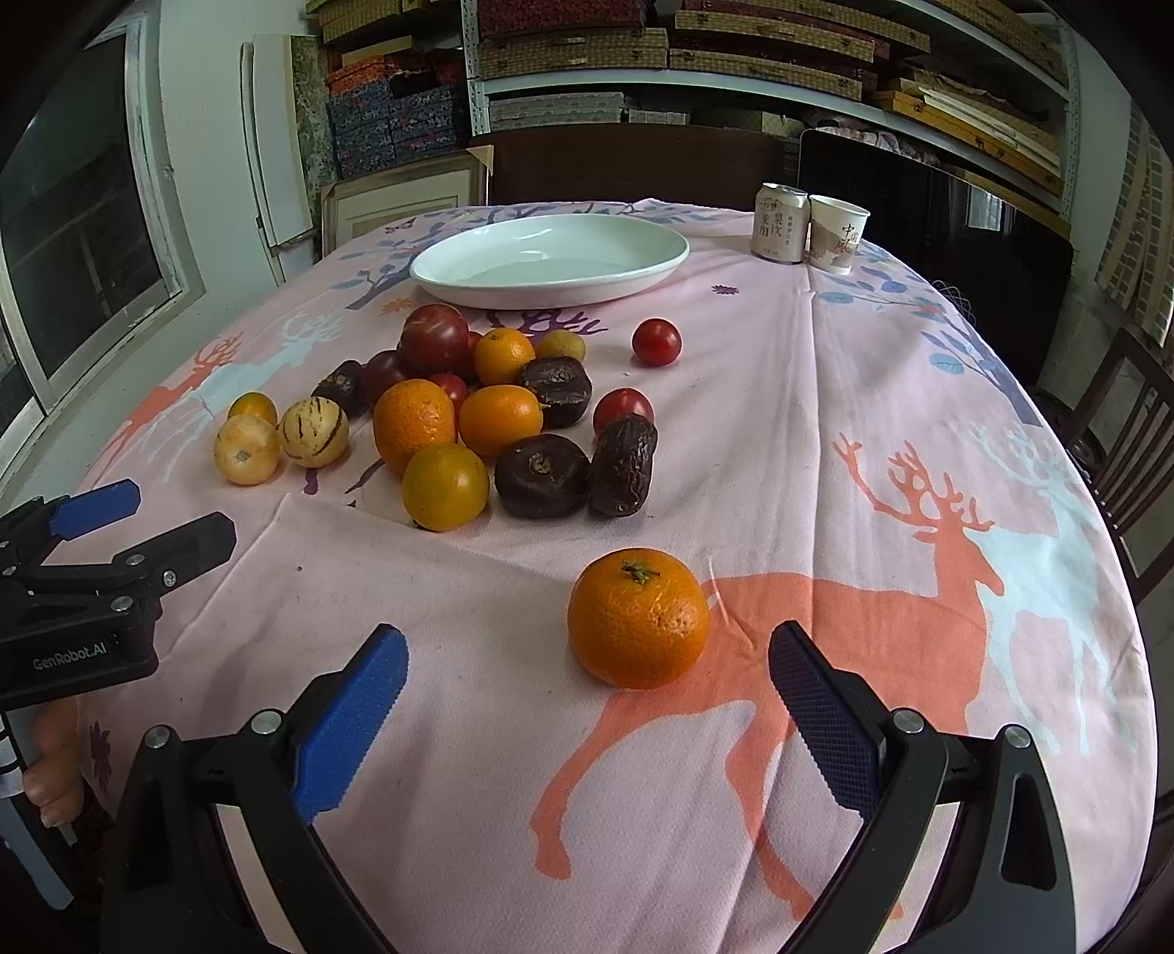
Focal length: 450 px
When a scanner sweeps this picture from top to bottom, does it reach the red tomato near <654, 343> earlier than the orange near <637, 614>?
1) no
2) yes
2
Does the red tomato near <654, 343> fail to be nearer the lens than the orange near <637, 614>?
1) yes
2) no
1
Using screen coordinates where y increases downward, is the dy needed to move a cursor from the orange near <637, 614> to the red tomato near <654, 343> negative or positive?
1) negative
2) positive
1
